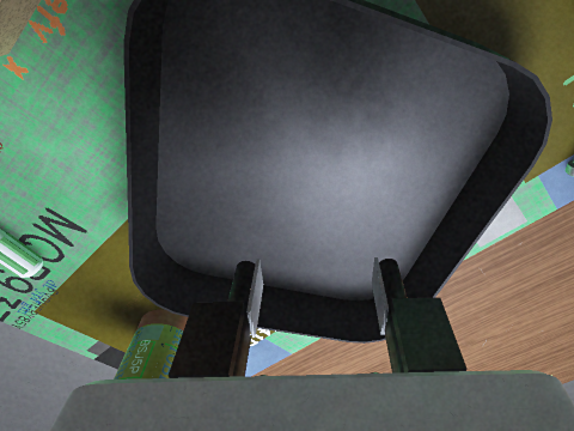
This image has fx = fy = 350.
What is the distance between the spot at pixel (299, 307) and the tray located at (315, 153), measured point to point? I need it in millimetres. 130 mm
Estimate the distance from the camera to the tray located at (315, 153). I need it in millimetres. 216 mm
What's the camera depth reading for the spot at pixel (303, 79)? I need it in millimetres. 190 mm
The spot at pixel (299, 307): how much farther than the spot at pixel (214, 10)? I need it in millimetres. 107 mm
How far apart, point to point, are the spot at pixel (303, 79) and the spot at pixel (545, 242)? I need it in millimetres. 226 mm
